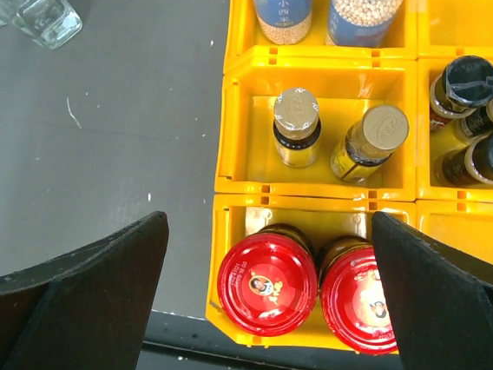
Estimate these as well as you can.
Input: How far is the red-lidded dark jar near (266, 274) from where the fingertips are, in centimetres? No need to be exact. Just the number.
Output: 8
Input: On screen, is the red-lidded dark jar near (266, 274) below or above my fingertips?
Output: below
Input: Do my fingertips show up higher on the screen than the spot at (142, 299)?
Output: yes
